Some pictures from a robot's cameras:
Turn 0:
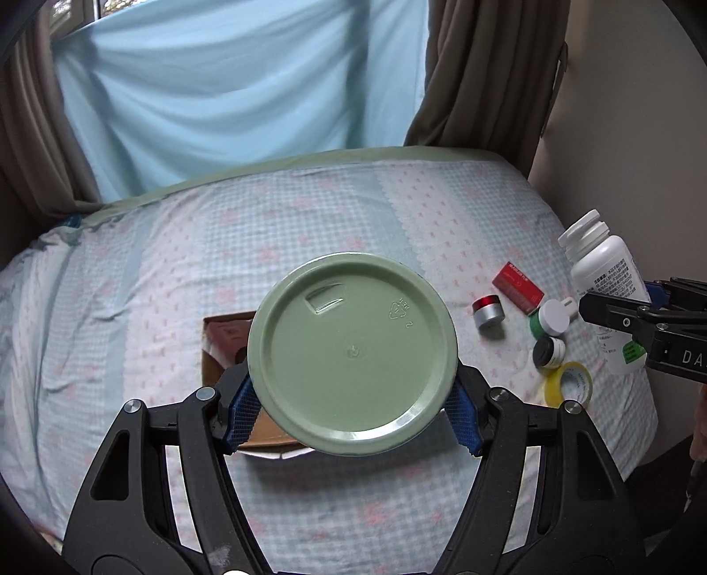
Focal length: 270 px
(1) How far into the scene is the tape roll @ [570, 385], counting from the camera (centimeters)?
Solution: 36.0
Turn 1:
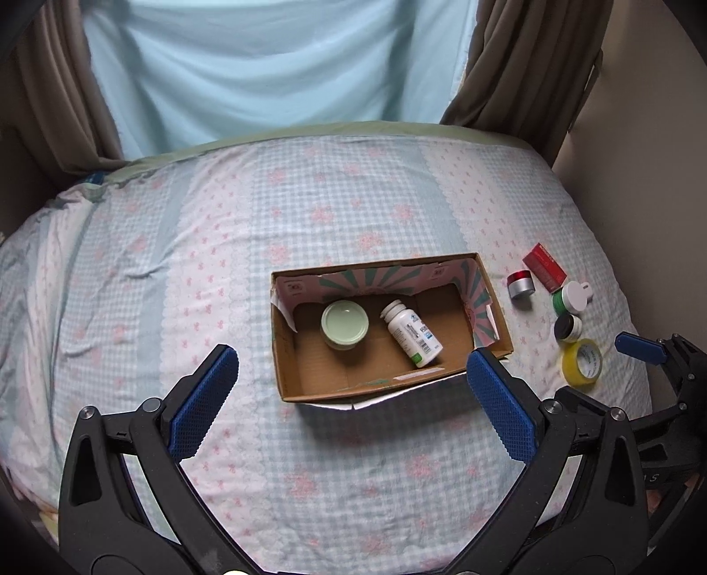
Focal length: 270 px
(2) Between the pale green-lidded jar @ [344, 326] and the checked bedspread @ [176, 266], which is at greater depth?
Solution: checked bedspread
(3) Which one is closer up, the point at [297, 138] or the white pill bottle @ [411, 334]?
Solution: white pill bottle @ [411, 334]
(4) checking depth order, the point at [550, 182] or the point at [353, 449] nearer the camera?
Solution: point at [353, 449]
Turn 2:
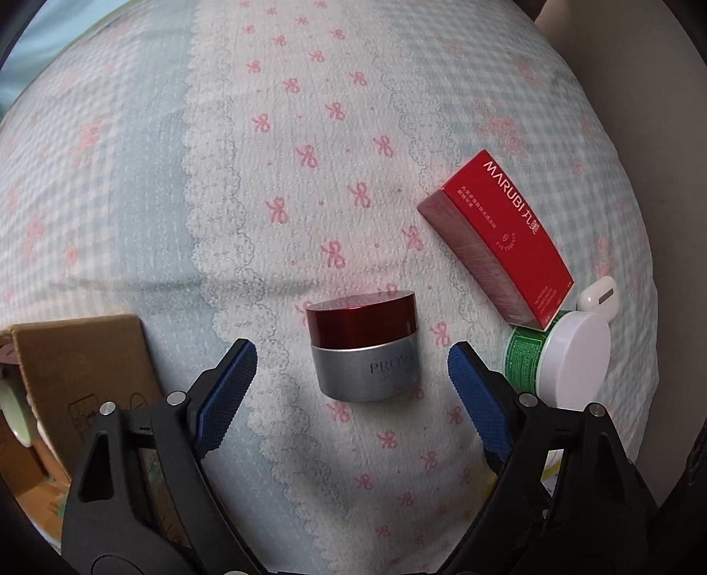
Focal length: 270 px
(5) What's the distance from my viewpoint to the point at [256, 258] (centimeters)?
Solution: 14.4
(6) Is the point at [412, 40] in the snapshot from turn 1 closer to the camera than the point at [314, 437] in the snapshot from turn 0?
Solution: No
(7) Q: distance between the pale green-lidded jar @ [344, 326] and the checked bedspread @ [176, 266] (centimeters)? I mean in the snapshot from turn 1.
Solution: 36.0
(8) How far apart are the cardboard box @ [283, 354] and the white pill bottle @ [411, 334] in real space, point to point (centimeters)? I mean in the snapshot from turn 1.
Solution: 18.5
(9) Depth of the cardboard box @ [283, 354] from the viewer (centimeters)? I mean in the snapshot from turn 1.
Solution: 32.9
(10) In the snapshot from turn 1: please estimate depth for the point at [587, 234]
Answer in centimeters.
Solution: 58.3
